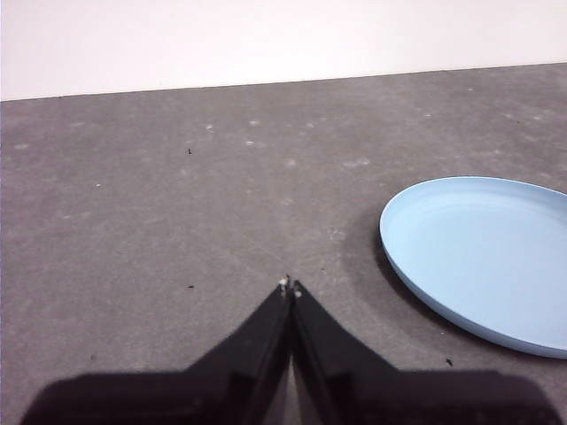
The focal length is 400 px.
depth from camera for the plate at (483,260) Roughly 0.319 metres.
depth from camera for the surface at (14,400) Roughly 0.227 metres.
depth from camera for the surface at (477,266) Roughly 0.314 metres.
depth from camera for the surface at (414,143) Roughly 0.528 metres.
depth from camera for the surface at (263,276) Roughly 0.313 metres.
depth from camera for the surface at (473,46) Roughly 0.820 metres.
